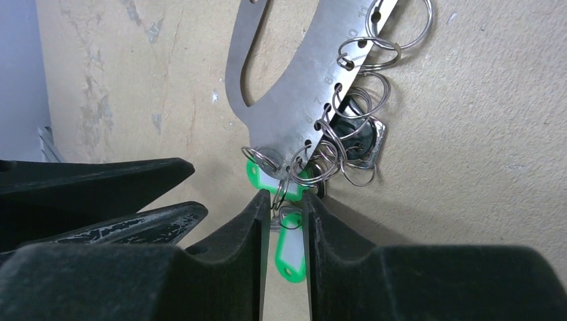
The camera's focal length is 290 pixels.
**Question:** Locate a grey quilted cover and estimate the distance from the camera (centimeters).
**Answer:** not in this picture

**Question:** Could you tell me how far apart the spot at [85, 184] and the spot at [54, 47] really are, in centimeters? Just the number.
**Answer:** 36.8

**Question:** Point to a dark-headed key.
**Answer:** [365, 142]

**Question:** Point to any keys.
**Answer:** [289, 257]

